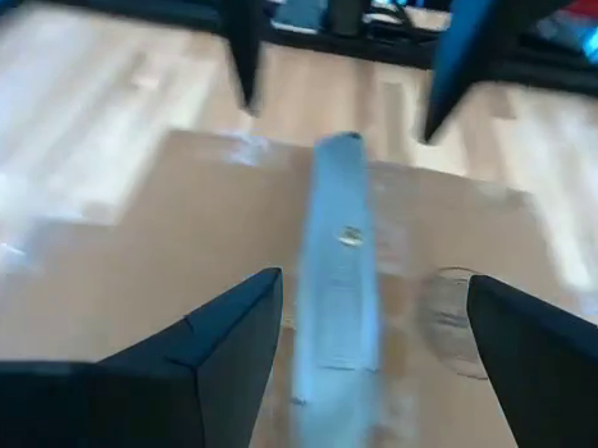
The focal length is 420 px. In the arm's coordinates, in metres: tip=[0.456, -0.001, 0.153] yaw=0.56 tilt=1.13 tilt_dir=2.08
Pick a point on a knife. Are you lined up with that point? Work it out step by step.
Knife: at (337, 269)
Where the gripper would land if lowered vertically: (355, 362)
Error right in the image ≈ -0.007 m
Error up in the image ≈ 0.034 m
Image right, in the arm's axes = (cos(yaw), sin(yaw)) = (cos(0.56), sin(0.56)) = (0.847, 0.531)
Image up, in the arm's axes = (-sin(yaw), cos(yaw)) = (-0.531, 0.847)
Move = error right × image right + error up × image up = -0.007 × (0.847, 0.531) + 0.034 × (-0.531, 0.847) = (-0.024, 0.025) m
New position = tip + move = (0.456, -0.001) + (-0.024, 0.025) = (0.432, 0.024) m
Length of the move = √((-0.024)² + 0.025²) = 0.035 m
Lined up (within 0.02 m)? 0.035 ≥ 0.02, so no
